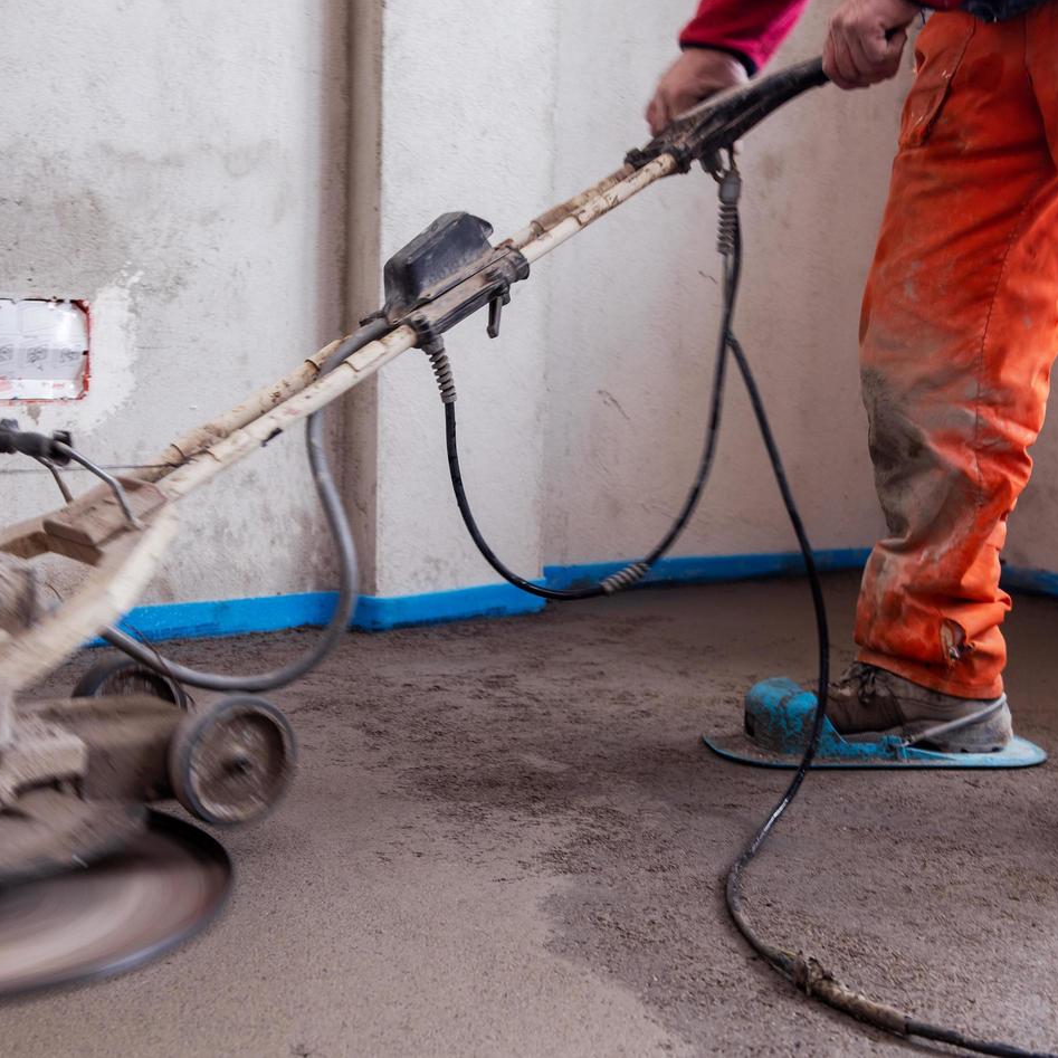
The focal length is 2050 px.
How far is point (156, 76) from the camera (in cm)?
287.2
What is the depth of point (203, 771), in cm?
202.2
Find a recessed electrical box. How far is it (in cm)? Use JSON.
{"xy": [13, 348], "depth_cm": 279.1}
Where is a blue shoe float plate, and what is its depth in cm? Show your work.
Pixel: (790, 733)
Edges: (704, 736), (1039, 763)
Span in the image = sqrt((1039 - 704)^2 + (763 - 736)^2) = 336 px
True span: about 40.6 cm
Distance = focal length * true span / span in the image = 2050 * 40.6 / 336 = 247.7 cm
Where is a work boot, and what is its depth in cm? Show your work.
Pixel: (914, 712)
Edges: (829, 694), (1010, 733)
Span in the image = sqrt((1010 - 829)^2 + (733 - 694)^2) = 185 px
True span: about 22.3 cm
Distance = focal length * true span / span in the image = 2050 * 22.3 / 185 = 247.1 cm
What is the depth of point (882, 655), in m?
2.475
